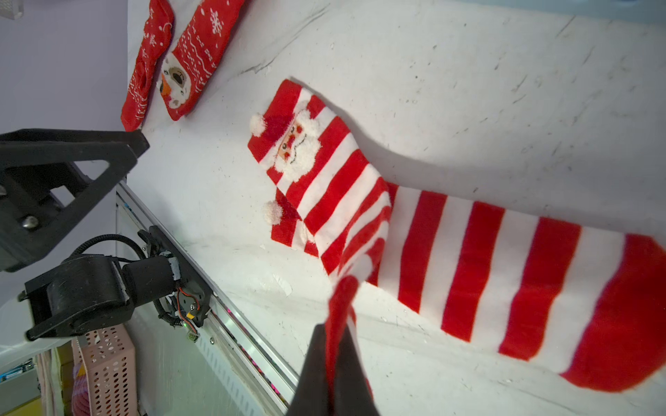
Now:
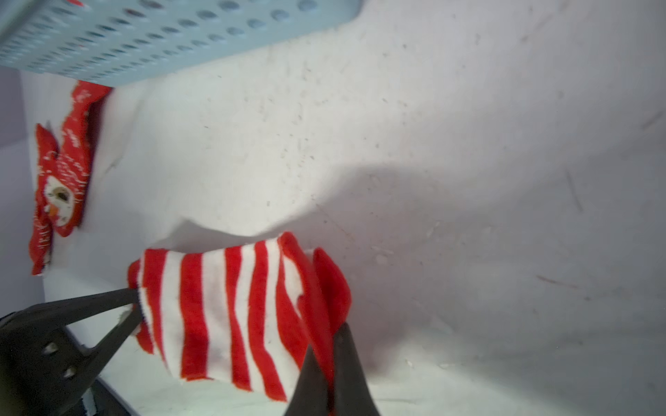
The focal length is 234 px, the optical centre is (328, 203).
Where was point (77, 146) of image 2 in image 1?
[216, 32]
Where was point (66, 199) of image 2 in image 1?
[181, 82]
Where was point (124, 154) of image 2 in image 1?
[274, 63]
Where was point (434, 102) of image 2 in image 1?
out of view
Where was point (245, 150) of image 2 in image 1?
[466, 124]
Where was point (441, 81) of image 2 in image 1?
out of view
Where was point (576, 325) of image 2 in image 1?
out of view
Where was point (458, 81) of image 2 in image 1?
out of view
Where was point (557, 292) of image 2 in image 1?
out of view
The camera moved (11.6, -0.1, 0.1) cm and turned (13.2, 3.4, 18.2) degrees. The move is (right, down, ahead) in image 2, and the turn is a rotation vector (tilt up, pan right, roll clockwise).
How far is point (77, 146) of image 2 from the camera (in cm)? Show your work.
Match in image 1: (216, 32)
Lens distortion: small, but non-square pixels can throw off triangulation
Depth ~ 26.9 cm
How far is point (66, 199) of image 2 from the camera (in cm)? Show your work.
Match in image 1: (181, 82)
Lens distortion: small, but non-square pixels can throw off triangulation
Depth ~ 32.3 cm
